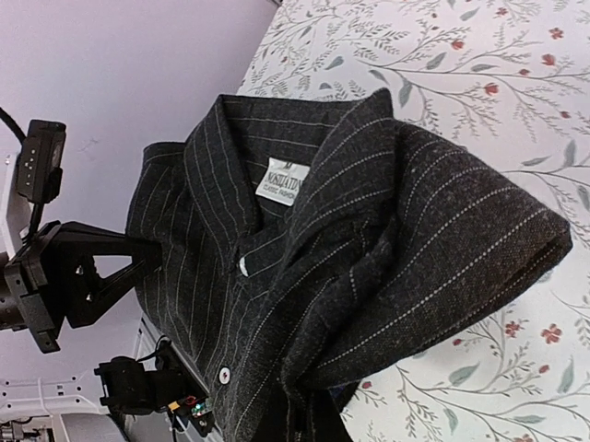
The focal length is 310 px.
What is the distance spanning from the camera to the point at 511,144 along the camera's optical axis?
235 millimetres

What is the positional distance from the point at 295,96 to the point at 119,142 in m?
0.315

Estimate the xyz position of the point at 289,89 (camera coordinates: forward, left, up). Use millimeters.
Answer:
(451, 10, 197)

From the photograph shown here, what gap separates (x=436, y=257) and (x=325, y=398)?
0.048 metres

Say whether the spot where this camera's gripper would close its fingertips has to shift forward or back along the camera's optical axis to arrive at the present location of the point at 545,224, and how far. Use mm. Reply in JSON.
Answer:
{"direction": "back", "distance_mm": 29}

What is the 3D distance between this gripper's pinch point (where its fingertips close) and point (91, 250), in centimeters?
16.4

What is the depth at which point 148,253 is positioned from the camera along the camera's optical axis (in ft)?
0.681

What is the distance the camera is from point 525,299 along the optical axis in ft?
0.668

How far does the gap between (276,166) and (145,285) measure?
5.70 inches

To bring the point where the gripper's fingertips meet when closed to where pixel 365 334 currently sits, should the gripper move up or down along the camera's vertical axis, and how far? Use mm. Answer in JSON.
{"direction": "up", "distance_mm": 20}

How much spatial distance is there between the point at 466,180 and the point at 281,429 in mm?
83

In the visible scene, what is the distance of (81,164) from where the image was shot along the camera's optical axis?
44.5 centimetres

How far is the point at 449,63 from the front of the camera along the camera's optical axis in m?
0.288

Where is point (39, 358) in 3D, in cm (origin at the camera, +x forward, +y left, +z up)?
(46.7, 54.9, -29.8)

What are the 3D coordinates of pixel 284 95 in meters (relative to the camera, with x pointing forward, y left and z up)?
(0.456, 0.018, 0.189)

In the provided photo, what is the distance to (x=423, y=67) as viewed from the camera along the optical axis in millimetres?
309

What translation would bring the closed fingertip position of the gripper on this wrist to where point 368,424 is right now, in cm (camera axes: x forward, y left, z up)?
(17.0, -7.1, -15.4)

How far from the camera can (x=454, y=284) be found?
75 mm

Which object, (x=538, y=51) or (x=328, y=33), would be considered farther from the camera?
(x=328, y=33)

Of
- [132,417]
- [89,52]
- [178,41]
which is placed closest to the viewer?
[89,52]

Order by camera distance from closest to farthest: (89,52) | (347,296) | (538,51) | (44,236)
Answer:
1. (347,296)
2. (44,236)
3. (538,51)
4. (89,52)

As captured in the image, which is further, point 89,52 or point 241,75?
point 241,75

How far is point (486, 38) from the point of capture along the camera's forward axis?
261mm

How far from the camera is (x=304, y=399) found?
73 millimetres

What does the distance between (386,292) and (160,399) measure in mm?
475

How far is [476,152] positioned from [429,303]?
0.783ft
